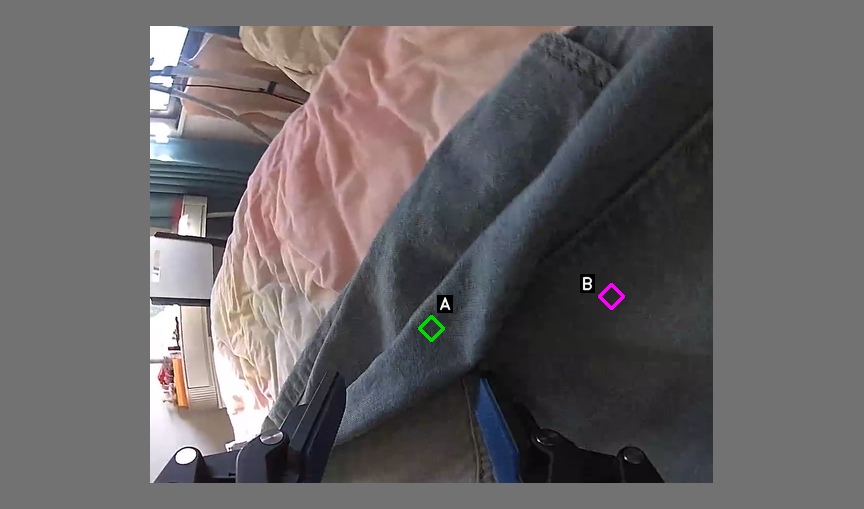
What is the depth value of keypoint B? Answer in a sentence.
Keypoint B sits about 8.8 centimetres away.

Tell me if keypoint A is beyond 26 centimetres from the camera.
no

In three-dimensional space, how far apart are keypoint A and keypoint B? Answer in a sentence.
I get 6.7 centimetres.

